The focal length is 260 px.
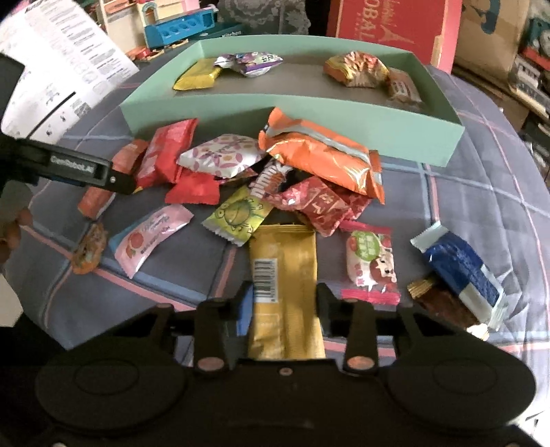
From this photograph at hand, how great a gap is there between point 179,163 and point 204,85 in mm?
191

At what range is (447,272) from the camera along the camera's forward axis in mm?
157

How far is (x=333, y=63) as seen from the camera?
12.61 inches

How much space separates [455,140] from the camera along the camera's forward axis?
0.21m

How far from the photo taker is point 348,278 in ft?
0.57

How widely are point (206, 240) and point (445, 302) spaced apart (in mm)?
185

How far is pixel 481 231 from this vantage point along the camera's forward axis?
0.624 ft

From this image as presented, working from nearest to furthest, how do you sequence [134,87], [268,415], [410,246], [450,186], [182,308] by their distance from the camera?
[268,415]
[182,308]
[410,246]
[450,186]
[134,87]

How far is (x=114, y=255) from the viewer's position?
177 millimetres

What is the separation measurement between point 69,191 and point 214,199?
215 mm

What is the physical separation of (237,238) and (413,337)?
0.474 feet

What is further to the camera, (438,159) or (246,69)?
(246,69)

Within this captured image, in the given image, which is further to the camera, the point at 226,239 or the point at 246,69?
the point at 246,69

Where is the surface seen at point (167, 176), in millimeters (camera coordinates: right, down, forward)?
(-103, -44, 205)

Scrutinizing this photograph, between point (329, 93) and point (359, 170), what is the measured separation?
0.18 m

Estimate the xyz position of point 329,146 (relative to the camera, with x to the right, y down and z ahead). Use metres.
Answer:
(0.035, -0.064, 0.194)

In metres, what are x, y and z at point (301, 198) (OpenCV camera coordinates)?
(0.012, -0.020, 0.185)

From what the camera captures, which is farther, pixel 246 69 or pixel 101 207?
pixel 246 69

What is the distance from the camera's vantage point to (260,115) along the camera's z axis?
230 mm

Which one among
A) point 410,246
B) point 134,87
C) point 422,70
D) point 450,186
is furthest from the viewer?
point 134,87

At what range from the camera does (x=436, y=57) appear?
0.45m

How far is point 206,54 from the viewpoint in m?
0.38

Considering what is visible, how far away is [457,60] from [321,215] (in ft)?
2.35
